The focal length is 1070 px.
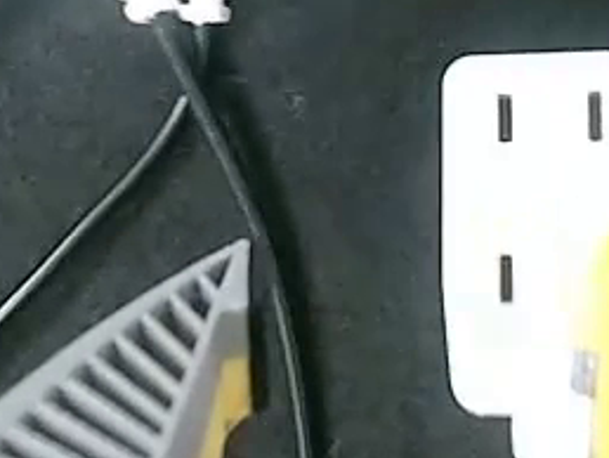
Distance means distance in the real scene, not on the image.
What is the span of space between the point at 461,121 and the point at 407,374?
0.142ft

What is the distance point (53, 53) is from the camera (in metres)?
0.181

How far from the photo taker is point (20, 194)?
0.183 meters

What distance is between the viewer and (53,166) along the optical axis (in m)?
0.181

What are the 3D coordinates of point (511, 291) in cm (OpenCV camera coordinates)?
(2.8, 0.8, 14.7)

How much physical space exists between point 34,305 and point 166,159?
1.31 inches

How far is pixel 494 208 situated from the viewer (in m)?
0.147

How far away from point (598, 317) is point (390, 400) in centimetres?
5.8

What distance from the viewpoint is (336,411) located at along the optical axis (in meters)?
0.172

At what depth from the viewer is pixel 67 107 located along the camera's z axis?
7.11 inches

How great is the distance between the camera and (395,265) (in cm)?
16.9

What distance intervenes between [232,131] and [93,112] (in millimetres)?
25

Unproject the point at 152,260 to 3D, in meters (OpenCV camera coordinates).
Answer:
(-0.025, 0.005, 0.178)

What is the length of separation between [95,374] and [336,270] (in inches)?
2.78

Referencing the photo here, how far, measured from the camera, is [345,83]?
0.170 m

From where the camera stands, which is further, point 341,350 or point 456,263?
point 341,350

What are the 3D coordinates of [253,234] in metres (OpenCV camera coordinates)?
(-0.008, 0.001, 0.174)

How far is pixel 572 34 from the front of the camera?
0.163m
